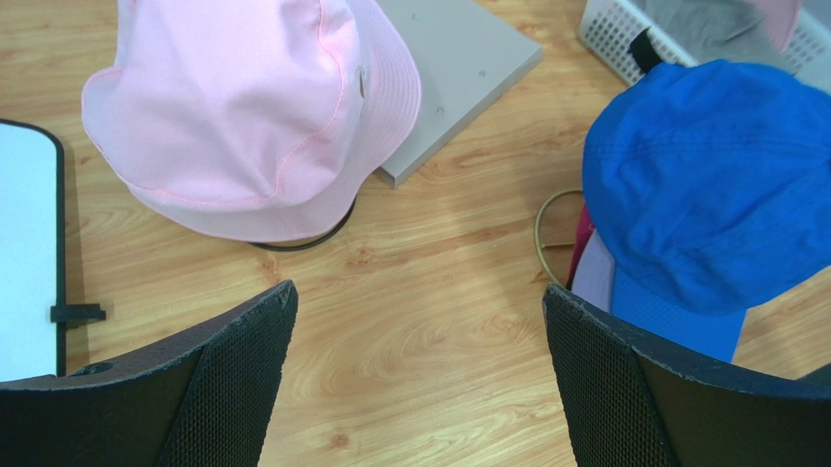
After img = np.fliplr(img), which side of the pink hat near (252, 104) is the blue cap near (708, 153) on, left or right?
left
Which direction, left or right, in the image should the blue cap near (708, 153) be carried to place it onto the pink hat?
left
